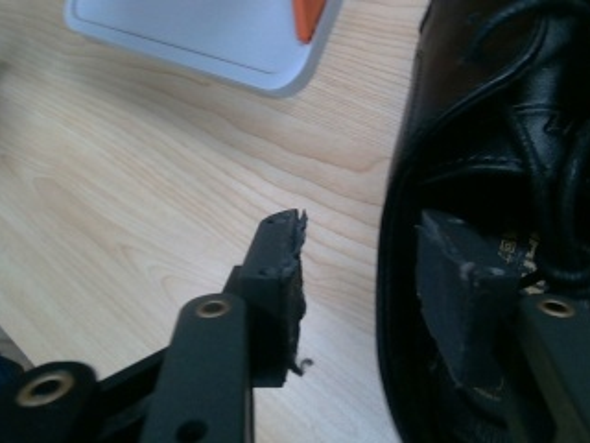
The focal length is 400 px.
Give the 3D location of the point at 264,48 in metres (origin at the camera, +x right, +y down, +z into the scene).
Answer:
(-0.017, -0.101, 0.236)

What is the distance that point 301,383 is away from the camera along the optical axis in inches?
8.55

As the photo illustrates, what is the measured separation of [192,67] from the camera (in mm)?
262

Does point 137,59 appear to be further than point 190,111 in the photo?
Yes

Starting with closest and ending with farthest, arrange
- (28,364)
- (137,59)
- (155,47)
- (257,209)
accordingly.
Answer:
1. (257,209)
2. (155,47)
3. (137,59)
4. (28,364)

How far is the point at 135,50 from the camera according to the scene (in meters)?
0.29

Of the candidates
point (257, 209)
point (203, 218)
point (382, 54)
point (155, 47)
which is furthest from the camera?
point (155, 47)

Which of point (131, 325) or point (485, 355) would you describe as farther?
point (131, 325)

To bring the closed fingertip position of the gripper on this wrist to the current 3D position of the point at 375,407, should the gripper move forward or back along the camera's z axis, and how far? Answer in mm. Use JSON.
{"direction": "forward", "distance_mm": 84}

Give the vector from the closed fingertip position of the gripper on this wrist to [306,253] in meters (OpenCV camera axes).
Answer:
(-0.011, 0.011, 0.110)

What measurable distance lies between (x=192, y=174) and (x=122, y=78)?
0.11 metres

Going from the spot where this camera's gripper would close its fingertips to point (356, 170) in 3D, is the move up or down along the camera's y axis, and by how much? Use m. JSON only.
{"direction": "up", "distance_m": 0.033}

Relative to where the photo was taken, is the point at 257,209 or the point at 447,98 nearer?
the point at 447,98

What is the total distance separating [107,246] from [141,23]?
162 mm

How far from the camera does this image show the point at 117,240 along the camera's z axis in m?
0.30

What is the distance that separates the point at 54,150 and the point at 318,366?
0.935 feet

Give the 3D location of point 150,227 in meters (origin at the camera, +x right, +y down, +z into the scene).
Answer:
(-0.099, 0.004, 0.284)

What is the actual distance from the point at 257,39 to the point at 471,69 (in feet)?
0.59

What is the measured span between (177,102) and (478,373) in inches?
10.27

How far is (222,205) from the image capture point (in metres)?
0.25

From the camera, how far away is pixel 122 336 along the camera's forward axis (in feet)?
0.95

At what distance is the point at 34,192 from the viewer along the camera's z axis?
357mm

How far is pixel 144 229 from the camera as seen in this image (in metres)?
0.29

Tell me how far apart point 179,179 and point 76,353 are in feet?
0.52

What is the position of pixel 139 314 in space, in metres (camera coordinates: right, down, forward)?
(-0.106, 0.064, 0.283)

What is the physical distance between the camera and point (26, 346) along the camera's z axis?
34.6 centimetres

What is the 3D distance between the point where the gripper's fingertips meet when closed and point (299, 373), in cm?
12.3
